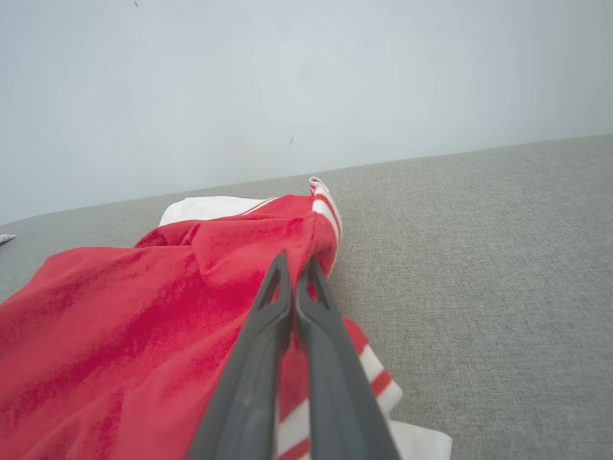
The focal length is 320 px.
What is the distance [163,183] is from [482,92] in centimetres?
59.0

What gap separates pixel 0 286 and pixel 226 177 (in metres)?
0.382

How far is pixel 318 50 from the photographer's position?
1.598 feet

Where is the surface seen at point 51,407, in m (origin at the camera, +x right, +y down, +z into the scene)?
(-0.146, 0.101, 0.164)

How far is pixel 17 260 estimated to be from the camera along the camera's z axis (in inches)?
13.72

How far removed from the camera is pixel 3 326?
0.187 m

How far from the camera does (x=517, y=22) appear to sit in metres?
0.439

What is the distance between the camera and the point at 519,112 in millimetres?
497

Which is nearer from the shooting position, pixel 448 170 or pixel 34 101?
pixel 448 170

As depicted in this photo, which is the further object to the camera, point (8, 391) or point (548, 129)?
point (548, 129)

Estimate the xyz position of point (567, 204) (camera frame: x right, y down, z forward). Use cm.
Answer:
(21.0, -2.1, 24.6)

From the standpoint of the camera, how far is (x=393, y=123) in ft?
1.735

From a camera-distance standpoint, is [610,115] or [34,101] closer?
[610,115]

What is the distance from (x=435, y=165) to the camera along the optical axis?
362 millimetres

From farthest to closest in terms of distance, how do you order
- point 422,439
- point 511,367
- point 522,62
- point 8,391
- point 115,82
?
1. point 115,82
2. point 522,62
3. point 8,391
4. point 511,367
5. point 422,439

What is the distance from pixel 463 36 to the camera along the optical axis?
45.6cm

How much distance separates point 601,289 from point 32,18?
799 mm

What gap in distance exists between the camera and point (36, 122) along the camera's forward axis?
59.8cm

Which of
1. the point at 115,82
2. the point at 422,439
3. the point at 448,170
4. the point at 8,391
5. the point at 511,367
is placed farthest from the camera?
the point at 115,82

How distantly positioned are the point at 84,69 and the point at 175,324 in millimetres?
561

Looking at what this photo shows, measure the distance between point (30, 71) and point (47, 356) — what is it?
61.2cm

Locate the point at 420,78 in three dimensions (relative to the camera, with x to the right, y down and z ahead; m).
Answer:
(0.175, -0.231, 0.490)
